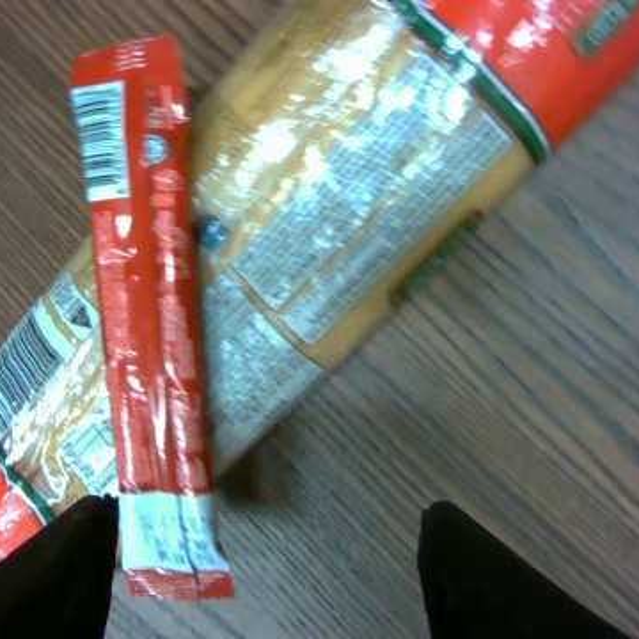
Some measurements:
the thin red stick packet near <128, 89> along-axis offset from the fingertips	0.091 meters
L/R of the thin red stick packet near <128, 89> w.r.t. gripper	left
